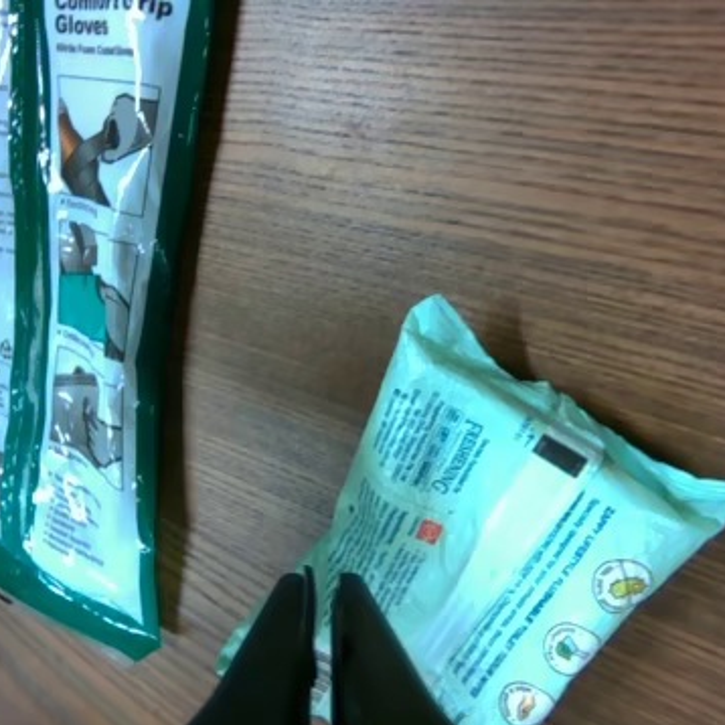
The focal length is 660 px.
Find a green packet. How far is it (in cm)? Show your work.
Position in the image: (519, 527)
Endpoints: (352, 465), (615, 630)
Size in the image = √((615 - 352)² + (630 - 465)²) = 310 px
Actual size ≈ 7.0 cm
Distance from the camera = focal length · actual size / size in the image = 660 · 7.0 / 310 = 14.9 cm
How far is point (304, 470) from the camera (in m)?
0.208
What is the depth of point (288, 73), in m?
0.186
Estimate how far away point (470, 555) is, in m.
0.157
